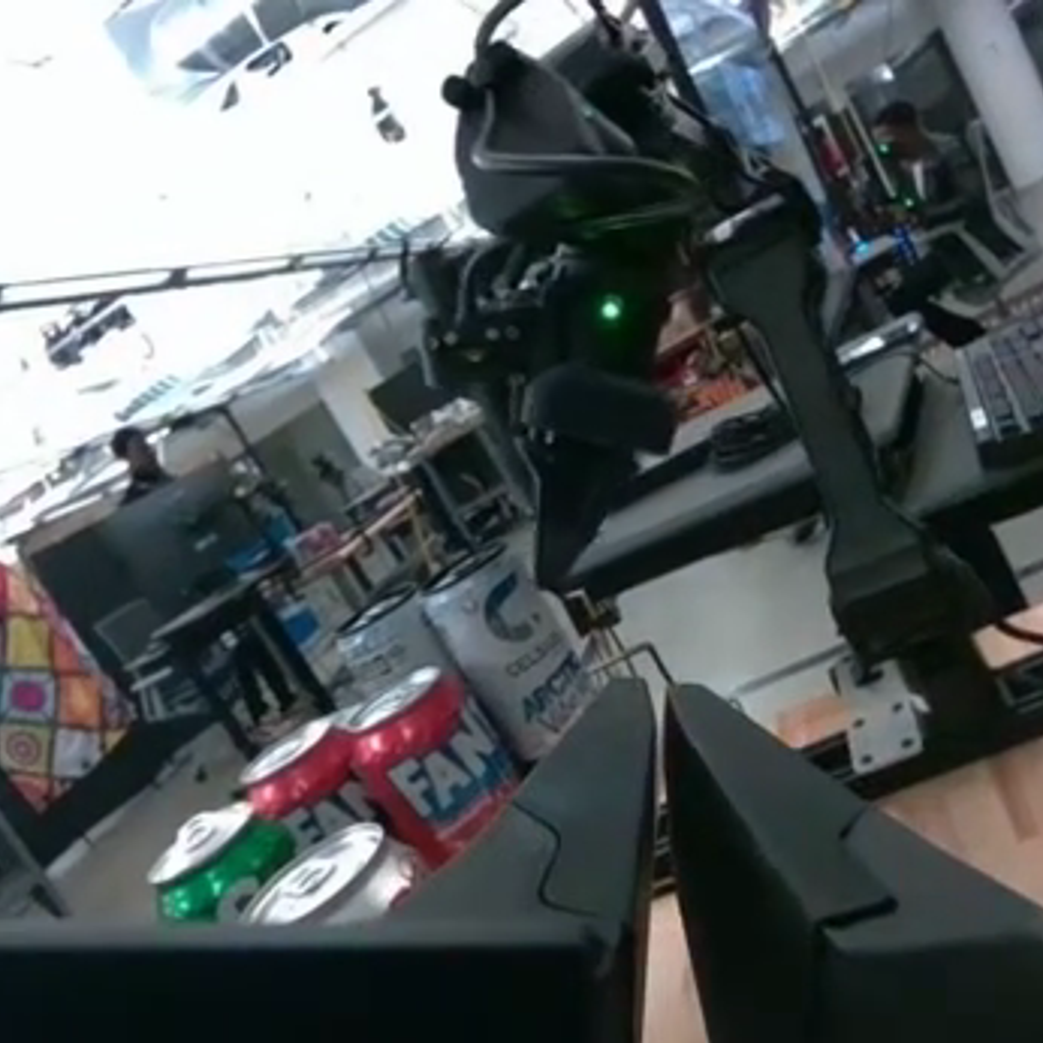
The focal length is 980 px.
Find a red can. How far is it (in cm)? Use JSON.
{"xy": [429, 755], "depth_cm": 46.1}
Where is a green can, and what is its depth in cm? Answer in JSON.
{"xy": [230, 854], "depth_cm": 41.7}
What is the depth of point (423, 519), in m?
5.037
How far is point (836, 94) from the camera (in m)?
4.433
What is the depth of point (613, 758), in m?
0.084
